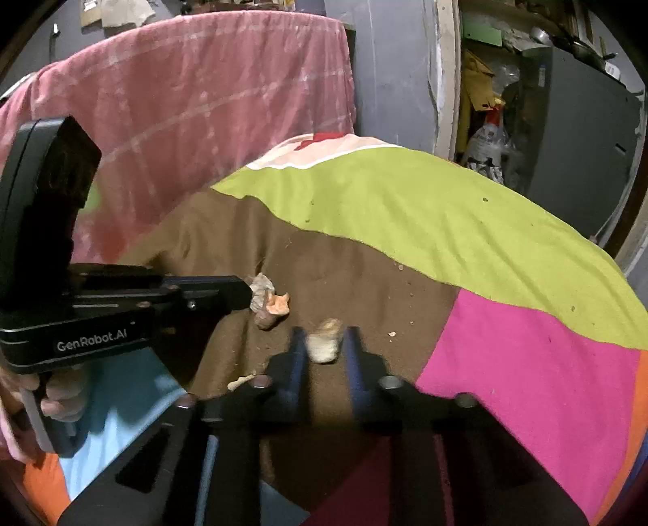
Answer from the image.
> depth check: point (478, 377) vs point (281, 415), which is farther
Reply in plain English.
Point (478, 377) is deeper.
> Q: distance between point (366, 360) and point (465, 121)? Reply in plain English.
About 155.2 cm.
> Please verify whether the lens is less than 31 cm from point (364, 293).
yes
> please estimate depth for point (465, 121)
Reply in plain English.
107.2 cm.
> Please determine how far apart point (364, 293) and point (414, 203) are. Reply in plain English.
Close to 9.9 cm.
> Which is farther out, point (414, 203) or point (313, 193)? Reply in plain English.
Farther: point (313, 193)
